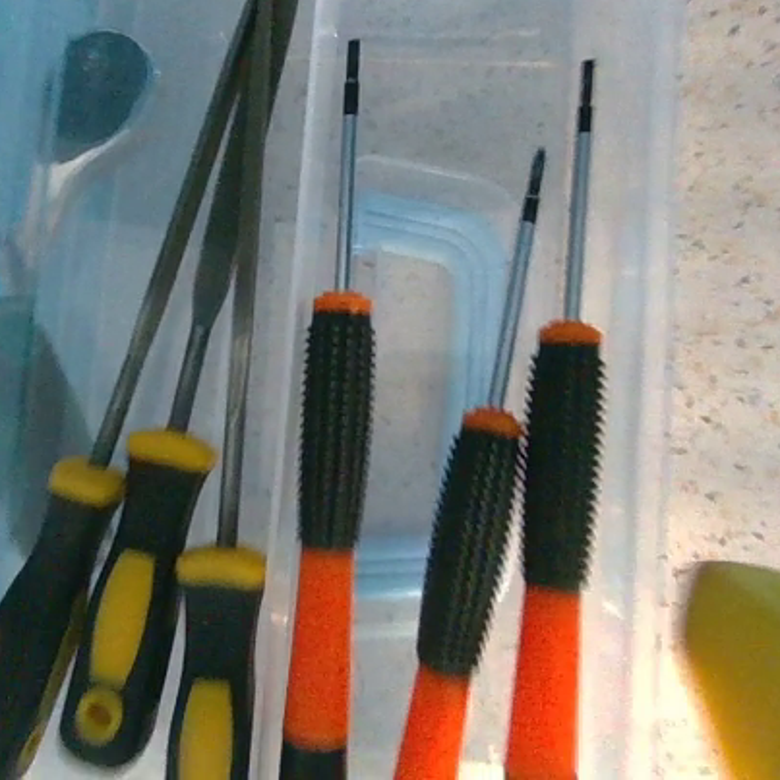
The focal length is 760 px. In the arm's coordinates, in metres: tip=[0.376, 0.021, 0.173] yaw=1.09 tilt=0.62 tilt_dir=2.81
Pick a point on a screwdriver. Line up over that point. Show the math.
Screwdriver: pixel (484, 459)
Spot straight below the gripper: (353, 557)
Error right in the image ≈ 0.023 m
Error up in the image ≈ 0.016 m
Image right, in the arm's axes = (cos(yaw), sin(yaw)) = (cos(1.09), sin(1.09)) = (0.462, 0.887)
Image up, in the arm's axes = (-sin(yaw), cos(yaw)) = (-0.887, 0.462)
Move = error right × image right + error up × image up = 0.023 × (0.462, 0.887) + 0.016 × (-0.887, 0.462) = (-0.004, 0.028) m
New position = tip + move = (0.376, 0.021) + (-0.004, 0.028) = (0.372, 0.049) m
Length of the move = √((-0.004)² + 0.028²) = 0.028 m
Lined up already (within 0.02 m)? 0.028 ≥ 0.02, so no
